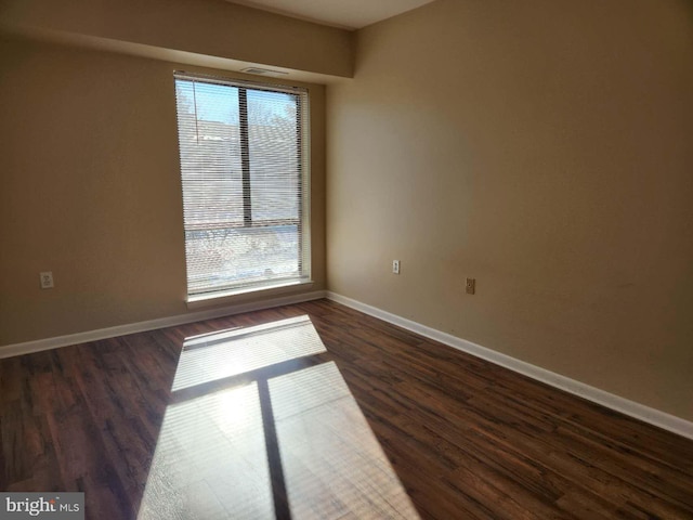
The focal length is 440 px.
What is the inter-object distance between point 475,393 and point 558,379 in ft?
1.74

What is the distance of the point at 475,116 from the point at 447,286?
1.22 meters

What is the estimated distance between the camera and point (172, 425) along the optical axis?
226cm

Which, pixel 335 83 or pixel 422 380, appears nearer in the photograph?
pixel 422 380

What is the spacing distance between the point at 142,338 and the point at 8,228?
1.17m

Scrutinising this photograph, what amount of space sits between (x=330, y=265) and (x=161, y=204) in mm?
1749

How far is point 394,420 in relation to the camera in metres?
2.31

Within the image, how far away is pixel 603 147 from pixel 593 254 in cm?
57

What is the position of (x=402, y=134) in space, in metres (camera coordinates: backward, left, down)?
(-3.54, -0.44, -1.00)

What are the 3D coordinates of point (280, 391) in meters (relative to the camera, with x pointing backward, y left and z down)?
(-2.62, 0.39, 0.78)

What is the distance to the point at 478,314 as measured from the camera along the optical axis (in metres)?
3.14

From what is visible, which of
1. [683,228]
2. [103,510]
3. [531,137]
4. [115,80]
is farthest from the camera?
[115,80]

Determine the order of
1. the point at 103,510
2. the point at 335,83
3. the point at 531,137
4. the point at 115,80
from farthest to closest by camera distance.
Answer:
the point at 335,83
the point at 115,80
the point at 531,137
the point at 103,510

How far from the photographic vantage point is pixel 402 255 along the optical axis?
3.71 meters

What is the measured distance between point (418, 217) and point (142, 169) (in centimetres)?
218

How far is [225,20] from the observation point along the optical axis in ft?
10.6

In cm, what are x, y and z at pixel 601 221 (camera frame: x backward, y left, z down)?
(-240, -138, -21)

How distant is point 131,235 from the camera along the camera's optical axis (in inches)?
137

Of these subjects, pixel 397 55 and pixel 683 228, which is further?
pixel 397 55

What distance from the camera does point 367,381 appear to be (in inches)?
108

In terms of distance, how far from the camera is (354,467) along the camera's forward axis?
194 centimetres

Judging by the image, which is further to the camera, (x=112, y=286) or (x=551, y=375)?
(x=112, y=286)

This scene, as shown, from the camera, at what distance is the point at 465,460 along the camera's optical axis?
1992mm
